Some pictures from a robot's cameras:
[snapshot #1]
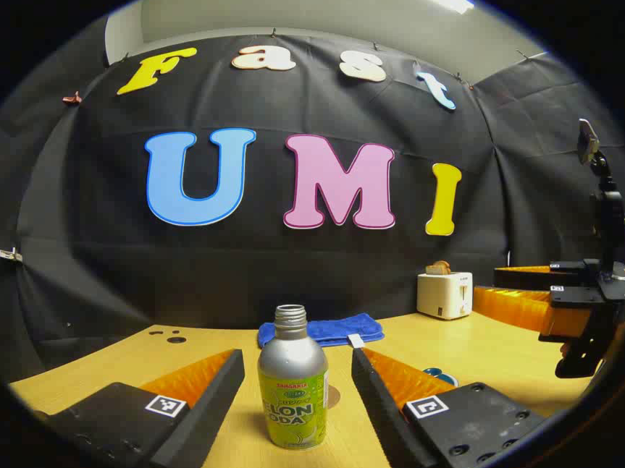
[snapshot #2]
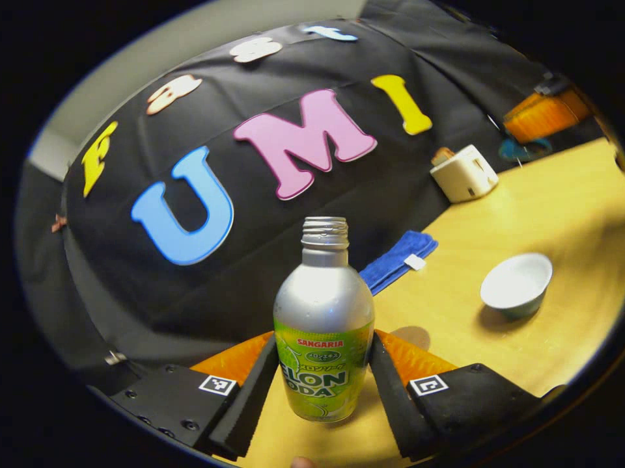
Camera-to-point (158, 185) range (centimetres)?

39.0 centimetres

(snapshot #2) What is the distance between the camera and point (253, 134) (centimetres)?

39.3 centimetres

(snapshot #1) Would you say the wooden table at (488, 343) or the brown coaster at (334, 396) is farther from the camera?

the wooden table

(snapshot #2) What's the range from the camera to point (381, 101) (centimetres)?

43.4 centimetres

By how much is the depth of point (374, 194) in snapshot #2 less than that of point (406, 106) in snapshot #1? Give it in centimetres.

12.8 centimetres

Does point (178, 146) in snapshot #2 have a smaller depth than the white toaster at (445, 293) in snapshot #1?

yes

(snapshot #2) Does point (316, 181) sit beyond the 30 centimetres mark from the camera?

yes

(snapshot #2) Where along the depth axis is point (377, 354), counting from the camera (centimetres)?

9.8 centimetres

